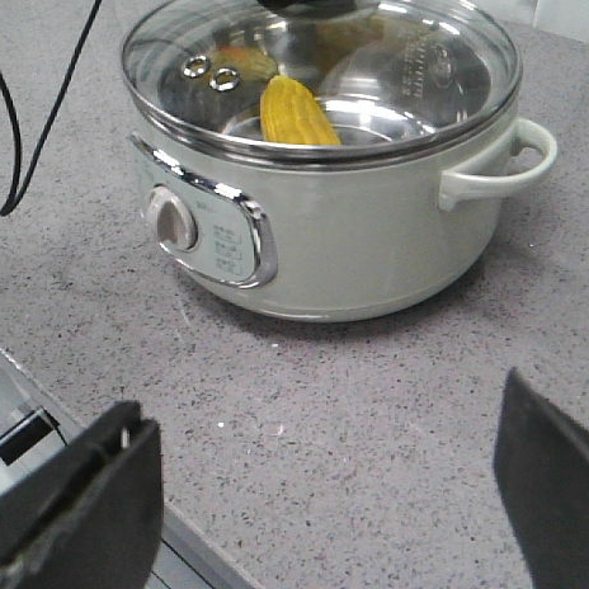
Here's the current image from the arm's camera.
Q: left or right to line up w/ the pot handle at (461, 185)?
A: right
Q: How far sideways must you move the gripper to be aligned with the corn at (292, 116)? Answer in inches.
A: left 0.7 inches
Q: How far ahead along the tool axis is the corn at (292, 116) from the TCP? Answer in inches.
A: 12.8 inches
